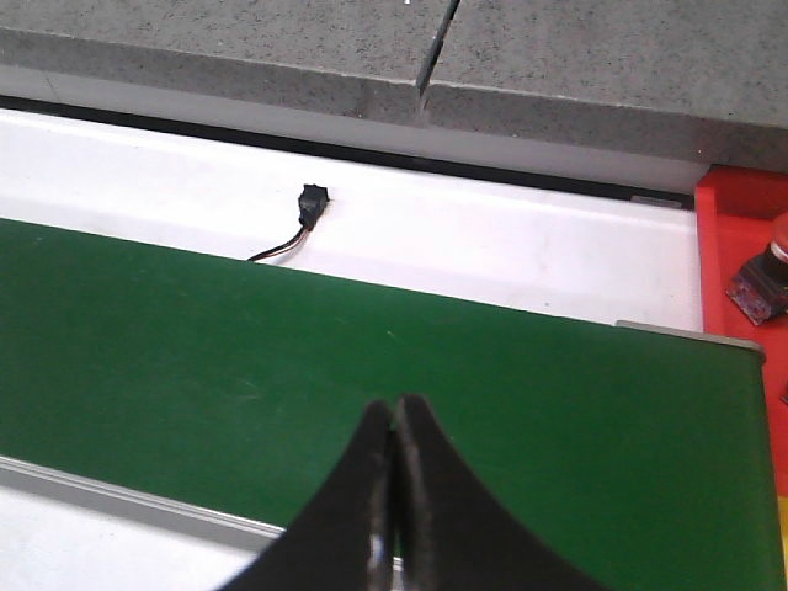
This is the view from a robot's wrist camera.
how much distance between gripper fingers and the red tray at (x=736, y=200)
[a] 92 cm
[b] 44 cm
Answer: b
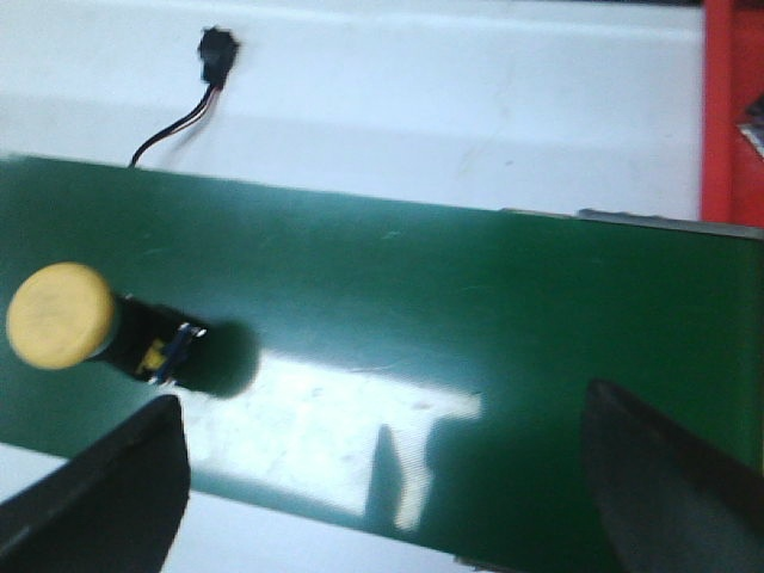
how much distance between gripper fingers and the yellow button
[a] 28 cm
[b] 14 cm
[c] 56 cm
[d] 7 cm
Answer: b
